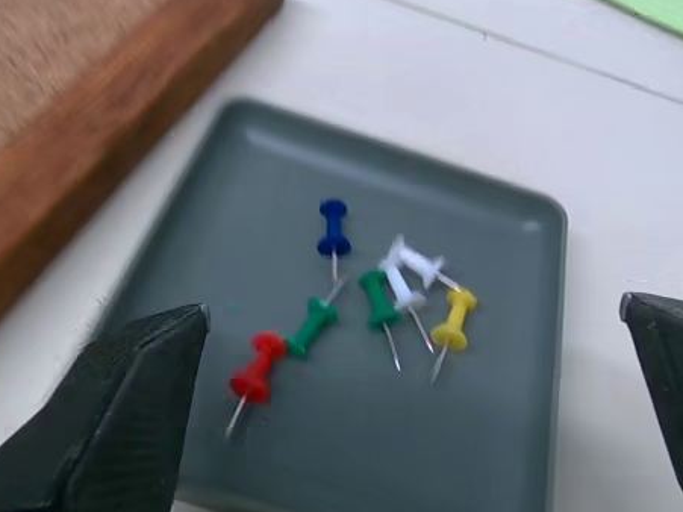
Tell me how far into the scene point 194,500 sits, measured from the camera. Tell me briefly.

10.5cm.

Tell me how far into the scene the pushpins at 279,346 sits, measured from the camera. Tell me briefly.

12.6cm.

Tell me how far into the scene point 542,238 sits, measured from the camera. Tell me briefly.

15.6cm.

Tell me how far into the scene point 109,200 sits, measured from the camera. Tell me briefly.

13.6cm.

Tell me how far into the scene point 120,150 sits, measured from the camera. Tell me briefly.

13.3cm.

